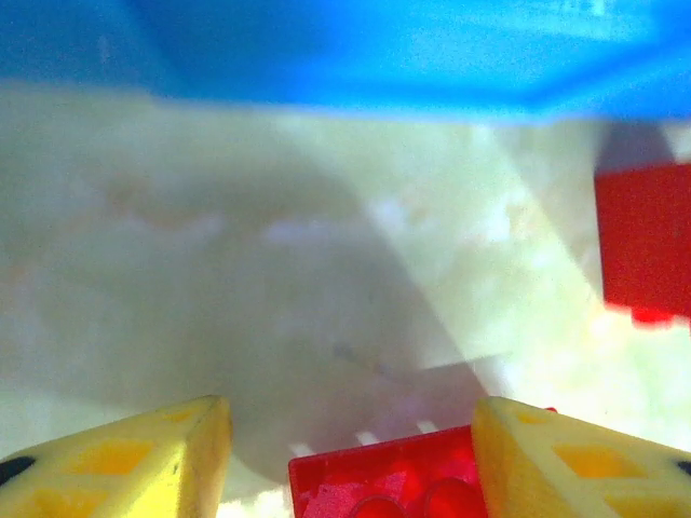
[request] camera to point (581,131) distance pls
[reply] 116 mm
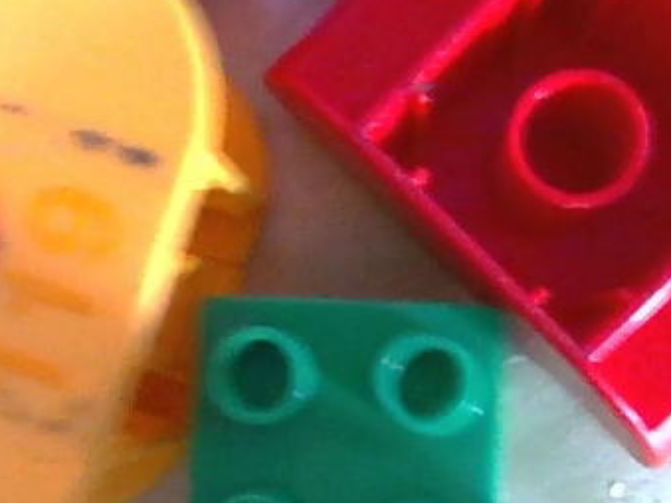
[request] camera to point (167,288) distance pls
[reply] 69 mm
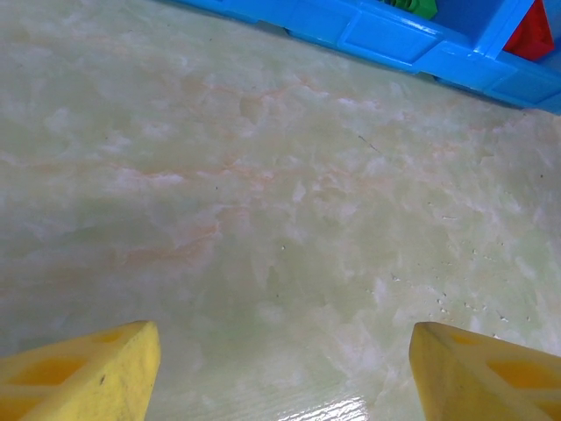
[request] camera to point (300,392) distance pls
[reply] 192 mm
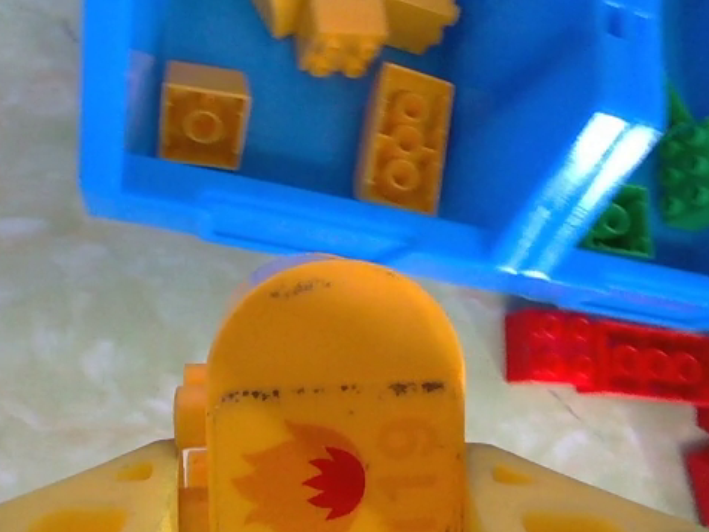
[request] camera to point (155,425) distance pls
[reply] 216 mm
